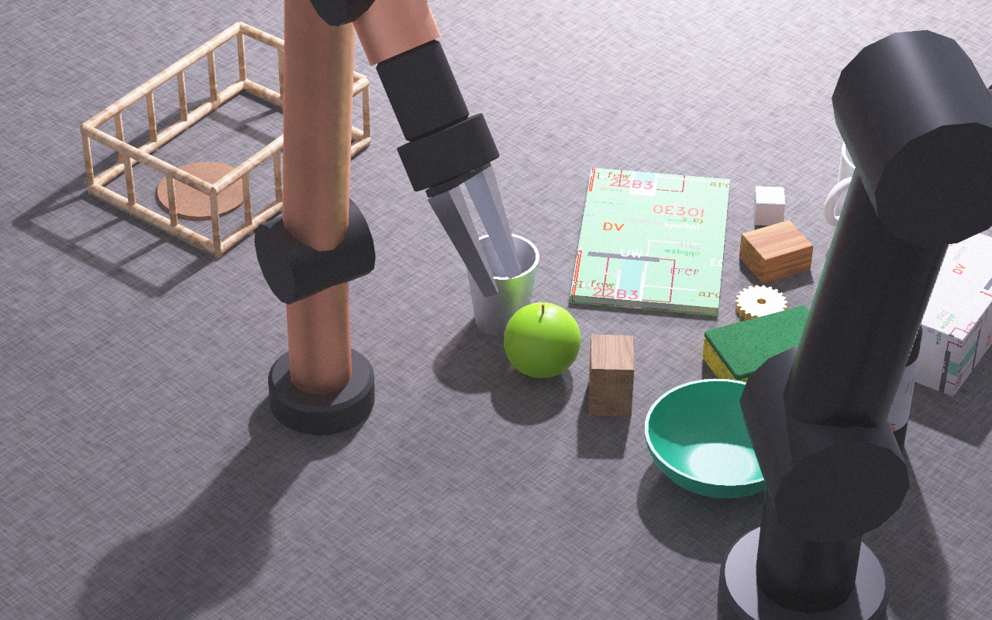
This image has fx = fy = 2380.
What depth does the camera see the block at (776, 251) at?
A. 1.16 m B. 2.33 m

B. 2.33 m

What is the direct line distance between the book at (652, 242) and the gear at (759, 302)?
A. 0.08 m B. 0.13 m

B. 0.13 m

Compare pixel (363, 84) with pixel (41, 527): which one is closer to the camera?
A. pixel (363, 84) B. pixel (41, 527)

B. pixel (41, 527)

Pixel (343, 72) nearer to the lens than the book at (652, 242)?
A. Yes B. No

A. Yes

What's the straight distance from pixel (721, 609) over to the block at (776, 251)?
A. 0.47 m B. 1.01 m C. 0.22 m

A. 0.47 m

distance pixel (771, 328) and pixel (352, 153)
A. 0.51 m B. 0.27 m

A. 0.51 m

